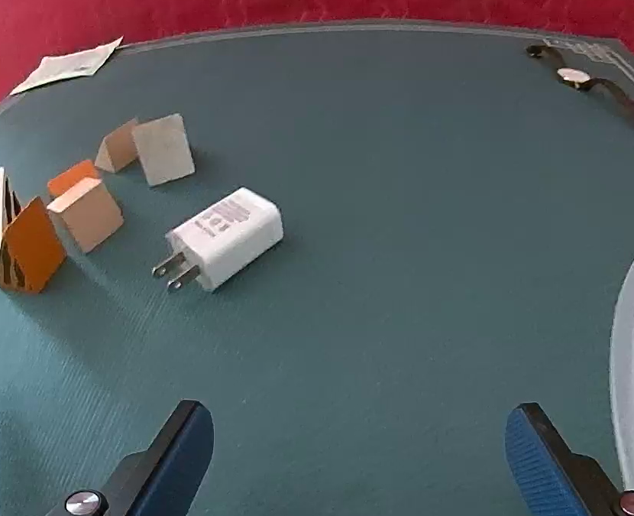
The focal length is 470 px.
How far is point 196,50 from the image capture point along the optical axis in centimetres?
48.3

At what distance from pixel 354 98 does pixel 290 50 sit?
0.146 metres

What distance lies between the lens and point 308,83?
367mm

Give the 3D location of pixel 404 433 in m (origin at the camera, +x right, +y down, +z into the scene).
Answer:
(0.028, 0.056, 0.143)

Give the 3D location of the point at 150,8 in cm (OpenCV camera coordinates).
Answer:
(-22.8, -33.5, 54.3)

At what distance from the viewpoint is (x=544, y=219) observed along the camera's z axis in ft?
0.706

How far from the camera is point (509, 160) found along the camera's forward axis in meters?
0.258

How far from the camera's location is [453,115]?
12.04 inches

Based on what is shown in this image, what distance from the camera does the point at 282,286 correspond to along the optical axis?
0.199 m

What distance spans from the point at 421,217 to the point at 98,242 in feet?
0.556

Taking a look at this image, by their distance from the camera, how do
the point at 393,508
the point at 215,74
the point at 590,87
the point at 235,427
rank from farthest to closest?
1. the point at 215,74
2. the point at 590,87
3. the point at 235,427
4. the point at 393,508

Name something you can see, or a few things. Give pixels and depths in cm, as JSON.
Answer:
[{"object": "wristwatch", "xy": [592, 88], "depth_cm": 33.7}, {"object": "white plug adapter", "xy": [225, 238], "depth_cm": 19.4}]

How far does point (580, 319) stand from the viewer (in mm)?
167

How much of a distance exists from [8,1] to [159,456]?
79.4cm

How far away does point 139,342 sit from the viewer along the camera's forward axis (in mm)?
183

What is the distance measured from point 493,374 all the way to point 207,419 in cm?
10.0

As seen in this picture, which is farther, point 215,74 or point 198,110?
point 215,74

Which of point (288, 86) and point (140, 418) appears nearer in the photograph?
point (140, 418)
